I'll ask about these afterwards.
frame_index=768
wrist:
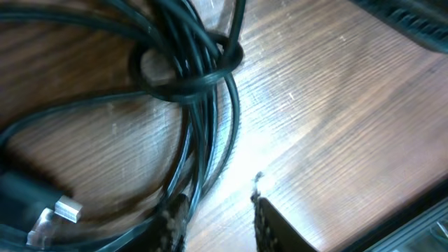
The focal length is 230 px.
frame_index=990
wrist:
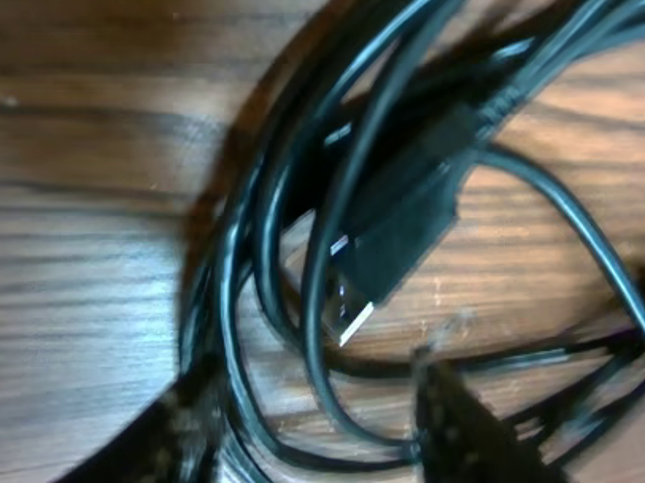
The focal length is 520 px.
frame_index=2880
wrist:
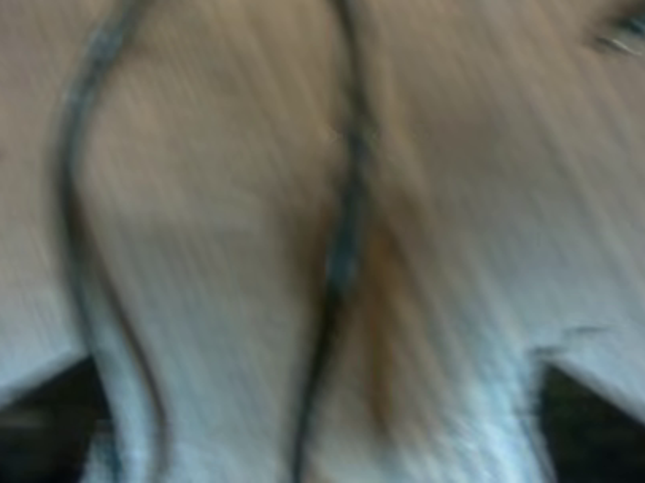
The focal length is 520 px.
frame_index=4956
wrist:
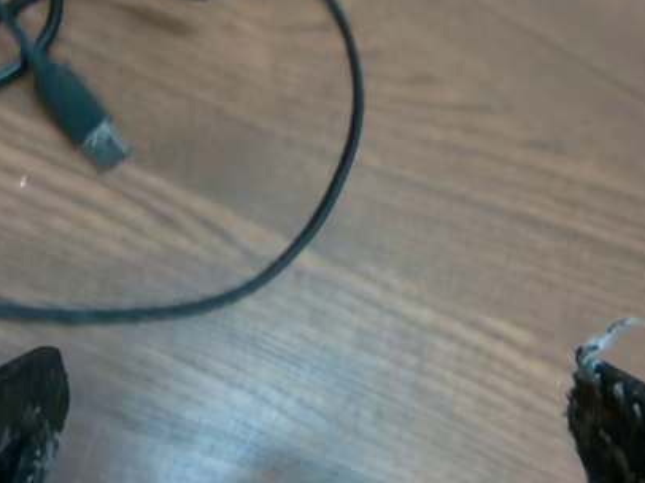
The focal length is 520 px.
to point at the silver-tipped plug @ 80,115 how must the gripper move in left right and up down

0.082 m to the left / 0.022 m up

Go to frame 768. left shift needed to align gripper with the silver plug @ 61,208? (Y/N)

Y

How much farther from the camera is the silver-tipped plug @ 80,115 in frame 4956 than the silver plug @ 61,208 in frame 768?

0.058 m

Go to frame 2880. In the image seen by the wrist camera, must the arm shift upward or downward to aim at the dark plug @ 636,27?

Up

